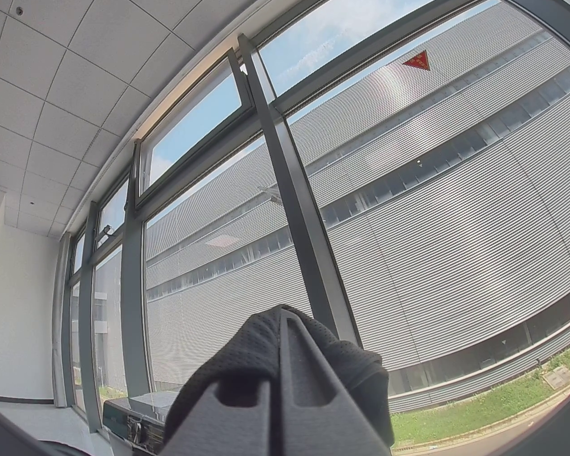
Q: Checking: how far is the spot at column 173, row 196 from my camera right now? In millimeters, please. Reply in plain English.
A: The spot at column 173, row 196 has a depth from the camera of 1589 mm.
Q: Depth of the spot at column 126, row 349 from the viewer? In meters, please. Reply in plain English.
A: The depth of the spot at column 126, row 349 is 1.412 m.
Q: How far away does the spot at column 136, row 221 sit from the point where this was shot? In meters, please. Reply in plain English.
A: Seen from the camera, the spot at column 136, row 221 lies at a depth of 1.788 m.
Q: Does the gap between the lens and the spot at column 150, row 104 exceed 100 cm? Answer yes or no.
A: yes
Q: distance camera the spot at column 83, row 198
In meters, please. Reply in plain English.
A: The spot at column 83, row 198 appears at a camera distance of 2.577 m.
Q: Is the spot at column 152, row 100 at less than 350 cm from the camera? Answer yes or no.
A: yes
